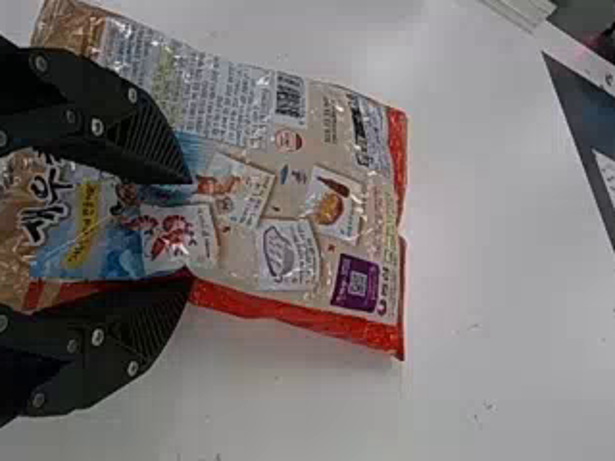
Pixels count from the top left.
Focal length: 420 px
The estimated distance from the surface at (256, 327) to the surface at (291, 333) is 2.0 cm.
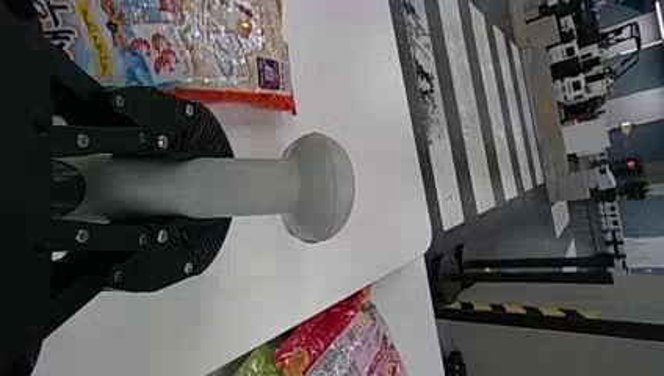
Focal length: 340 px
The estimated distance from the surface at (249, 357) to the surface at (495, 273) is 204.6 cm.
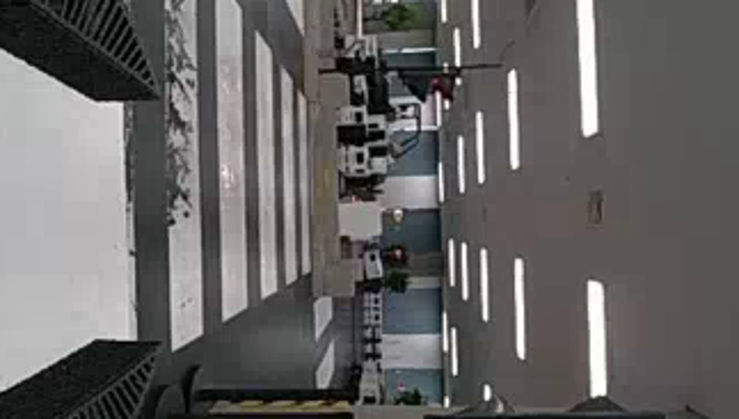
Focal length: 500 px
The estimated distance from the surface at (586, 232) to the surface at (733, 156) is 182.3 cm.
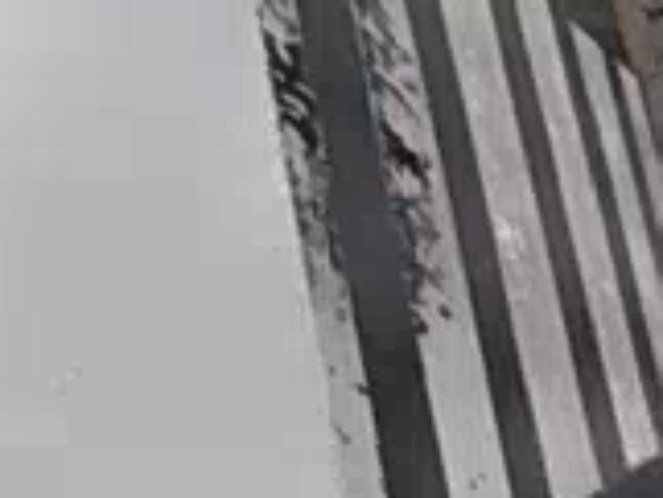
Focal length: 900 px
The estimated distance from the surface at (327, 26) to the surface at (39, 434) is 218.3 cm.
